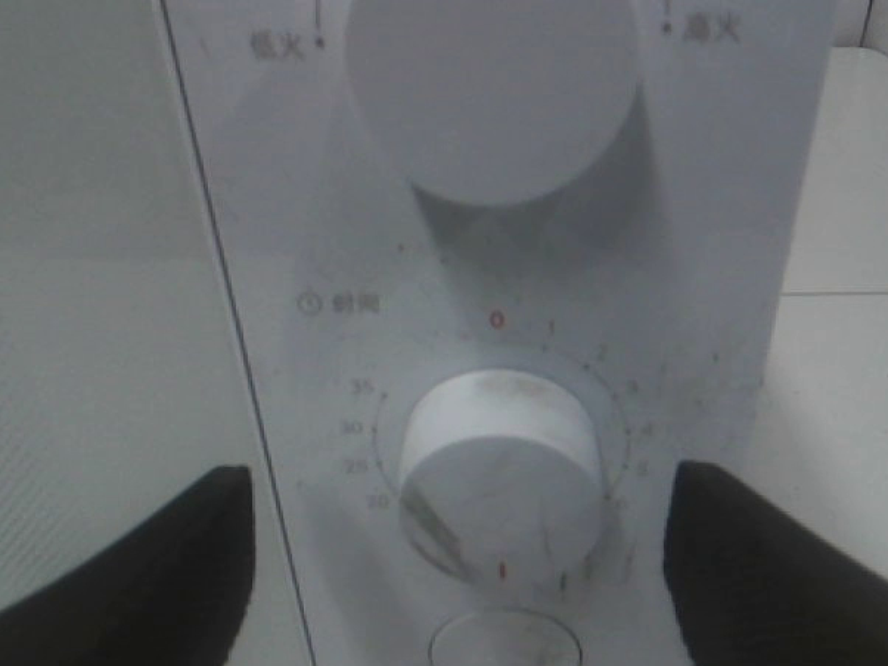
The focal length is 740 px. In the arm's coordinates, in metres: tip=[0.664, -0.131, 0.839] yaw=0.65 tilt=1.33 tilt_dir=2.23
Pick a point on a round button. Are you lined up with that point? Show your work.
Round button: at (503, 654)
Spot straight below the gripper: (461, 570)
Gap right in the image ~ 0.010 m
Gap up in the image ~ 0.016 m (as if seen from straight overhead; perspective puts the point's pixel below the landing spot)
Image right, in the arm's axes = (cos(yaw), sin(yaw)) = (cos(0.65), sin(0.65)) = (0.796, 0.605)
Image up, in the arm's axes = (-sin(yaw), cos(yaw)) = (-0.605, 0.796)
Move = gap right * image right + gap up * image up = 0.010 * (0.796, 0.605) + 0.016 * (-0.605, 0.796) = (-0.002, 0.019) m
Goal = tip + move = (0.664, -0.131) + (-0.002, 0.019) = (0.662, -0.112) m
Length of the move = sqrt((-0.002)**2 + 0.019**2) = 0.019 m
Lined up (within 0.02 m)? 0.019 < 0.02, so yes
